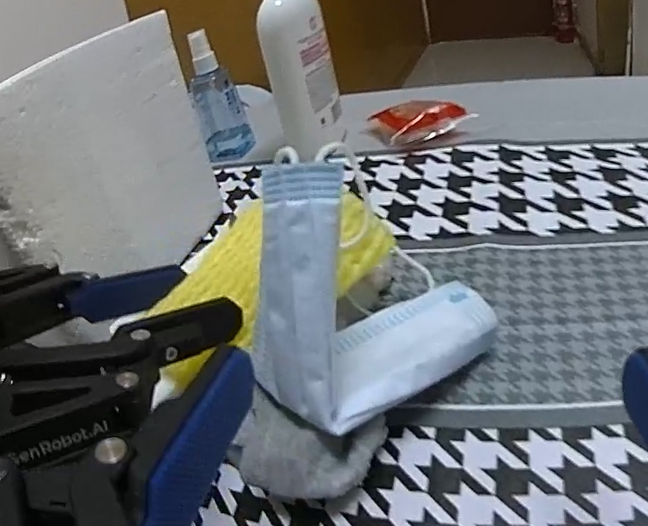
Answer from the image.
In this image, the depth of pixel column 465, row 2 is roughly 324.3 cm.
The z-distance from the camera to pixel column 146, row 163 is 28.7 cm.
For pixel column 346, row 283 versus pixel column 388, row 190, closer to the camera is pixel column 346, row 283.
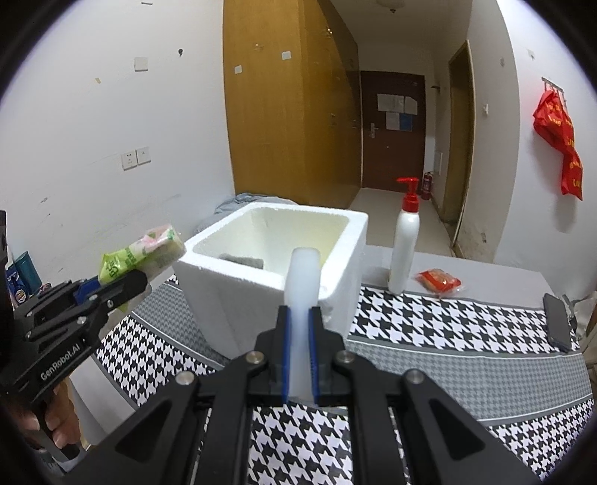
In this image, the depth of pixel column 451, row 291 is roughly 34.8 cm.
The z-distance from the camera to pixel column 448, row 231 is 219.6 cm.
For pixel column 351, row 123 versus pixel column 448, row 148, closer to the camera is pixel column 448, row 148.
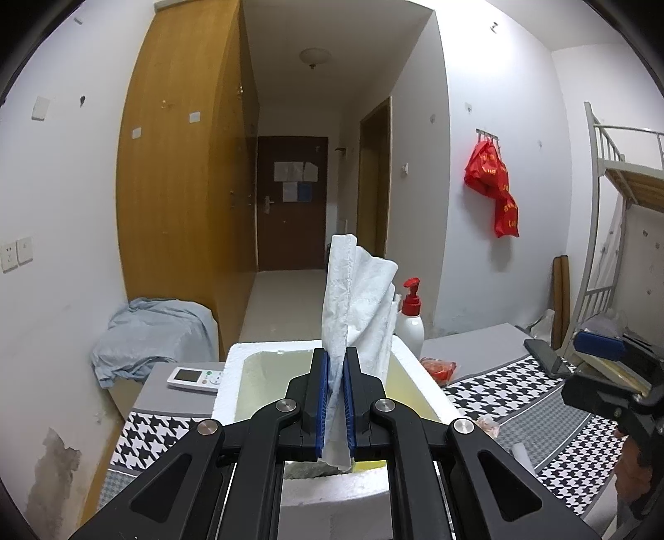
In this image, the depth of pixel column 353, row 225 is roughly 299.1 cm.
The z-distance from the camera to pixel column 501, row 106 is 110.7 cm.
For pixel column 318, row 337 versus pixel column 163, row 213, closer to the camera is pixel column 163, row 213.
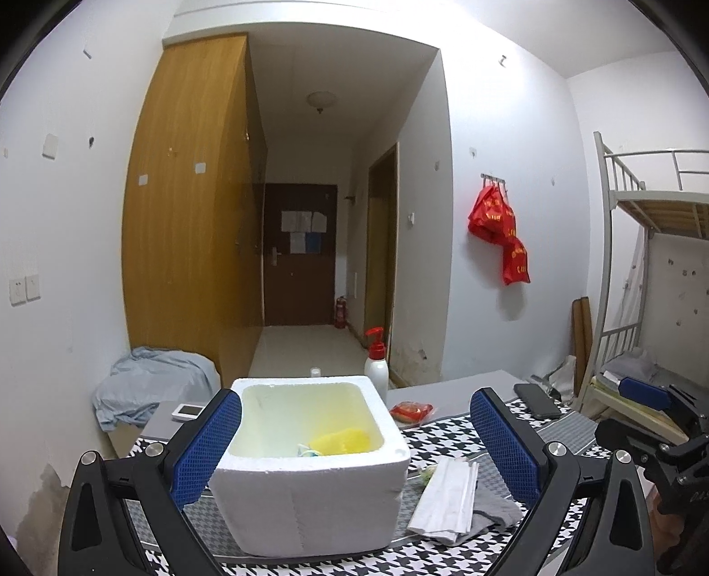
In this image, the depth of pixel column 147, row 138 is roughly 106.9 cm.
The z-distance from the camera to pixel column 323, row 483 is 18.0 cm.
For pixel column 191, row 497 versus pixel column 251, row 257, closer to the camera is pixel column 191, row 497.
